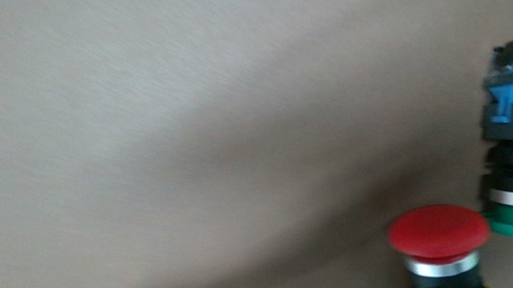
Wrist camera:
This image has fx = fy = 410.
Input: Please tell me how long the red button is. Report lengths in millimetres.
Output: 39mm.
